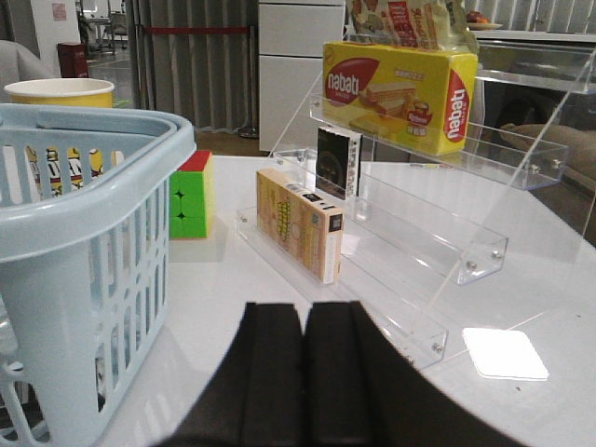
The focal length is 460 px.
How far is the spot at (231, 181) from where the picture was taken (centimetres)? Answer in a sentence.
The spot at (231, 181) sits 78.5 centimetres from the camera.
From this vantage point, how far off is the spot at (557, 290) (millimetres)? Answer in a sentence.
The range from the camera to the spot at (557, 290) is 499 millimetres.
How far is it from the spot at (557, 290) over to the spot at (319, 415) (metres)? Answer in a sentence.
distance from the spot at (557, 290) to the spot at (319, 415) is roughly 0.508 metres
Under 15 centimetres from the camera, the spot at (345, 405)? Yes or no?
yes
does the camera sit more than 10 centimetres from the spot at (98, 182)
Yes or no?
yes
